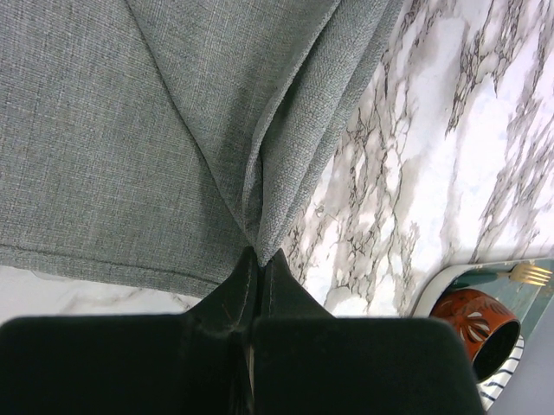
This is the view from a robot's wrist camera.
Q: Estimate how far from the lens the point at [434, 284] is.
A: 31.9 cm from the camera.
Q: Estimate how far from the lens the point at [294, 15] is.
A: 14.8 cm from the camera.
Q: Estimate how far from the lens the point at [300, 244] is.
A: 22.4 cm from the camera.
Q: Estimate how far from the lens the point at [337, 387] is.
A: 3.0 cm from the camera.
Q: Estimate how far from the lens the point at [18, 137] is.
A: 12.8 cm from the camera.
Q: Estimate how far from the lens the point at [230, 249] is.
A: 17.9 cm from the camera.
